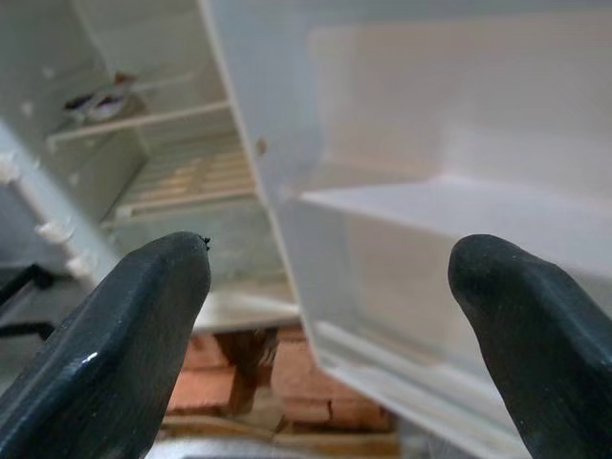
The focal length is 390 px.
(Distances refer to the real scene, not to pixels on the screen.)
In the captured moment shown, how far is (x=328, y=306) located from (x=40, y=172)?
0.510m

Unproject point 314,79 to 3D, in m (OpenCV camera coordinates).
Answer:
(0.006, -0.149, 0.379)

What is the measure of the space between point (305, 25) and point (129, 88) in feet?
1.432

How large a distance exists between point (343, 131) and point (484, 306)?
34.0 cm

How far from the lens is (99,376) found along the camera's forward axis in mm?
56

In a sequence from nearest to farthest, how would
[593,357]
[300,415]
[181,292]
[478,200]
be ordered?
[593,357]
[181,292]
[478,200]
[300,415]

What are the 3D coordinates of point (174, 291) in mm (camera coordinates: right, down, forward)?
(-27, 12, 78)

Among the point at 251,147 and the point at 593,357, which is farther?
the point at 251,147

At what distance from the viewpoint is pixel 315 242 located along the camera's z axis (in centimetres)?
47.9

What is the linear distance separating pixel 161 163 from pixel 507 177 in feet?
2.409

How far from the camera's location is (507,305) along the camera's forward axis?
0.260 ft

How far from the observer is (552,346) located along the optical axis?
0.214ft

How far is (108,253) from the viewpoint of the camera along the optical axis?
769mm

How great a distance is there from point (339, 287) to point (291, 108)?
264 mm

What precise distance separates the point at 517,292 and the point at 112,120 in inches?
27.10

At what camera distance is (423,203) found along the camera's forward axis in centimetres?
35.6

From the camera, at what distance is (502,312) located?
0.081 metres

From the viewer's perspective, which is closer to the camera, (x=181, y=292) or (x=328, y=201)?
(x=181, y=292)

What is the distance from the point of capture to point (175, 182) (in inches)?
30.78

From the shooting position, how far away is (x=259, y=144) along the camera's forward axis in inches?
15.29

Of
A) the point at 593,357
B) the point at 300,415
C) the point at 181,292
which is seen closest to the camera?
the point at 593,357

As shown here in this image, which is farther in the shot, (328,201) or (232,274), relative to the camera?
(232,274)

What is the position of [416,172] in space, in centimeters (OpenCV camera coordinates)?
(10.7, -5.9, 38.4)
